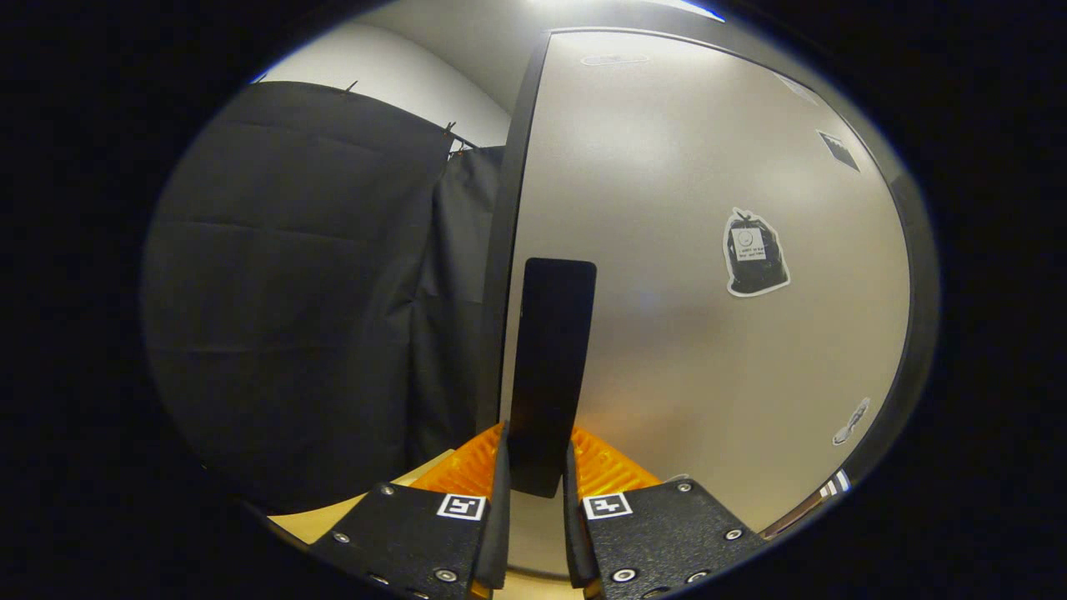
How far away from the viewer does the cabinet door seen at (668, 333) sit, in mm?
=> 137
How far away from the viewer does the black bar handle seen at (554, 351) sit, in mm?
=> 118
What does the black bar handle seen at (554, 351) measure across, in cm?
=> 3.2
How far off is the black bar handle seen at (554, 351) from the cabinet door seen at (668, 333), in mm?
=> 69
